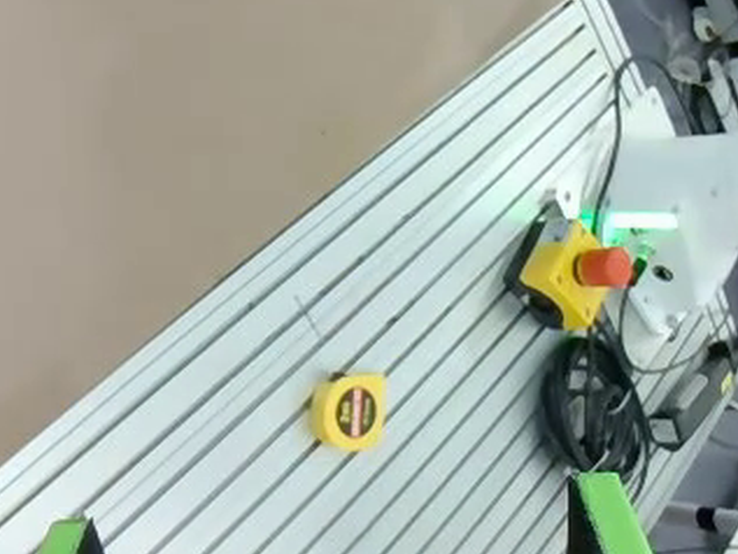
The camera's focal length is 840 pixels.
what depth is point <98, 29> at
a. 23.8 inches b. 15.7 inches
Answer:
b.
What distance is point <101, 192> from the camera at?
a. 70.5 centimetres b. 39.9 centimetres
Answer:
b.
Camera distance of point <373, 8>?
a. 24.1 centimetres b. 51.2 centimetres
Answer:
b.
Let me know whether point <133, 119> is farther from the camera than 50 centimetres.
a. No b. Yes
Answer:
a.
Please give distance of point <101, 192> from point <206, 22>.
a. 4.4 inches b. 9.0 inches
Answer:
a.
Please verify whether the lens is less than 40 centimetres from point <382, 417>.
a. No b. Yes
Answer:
a.
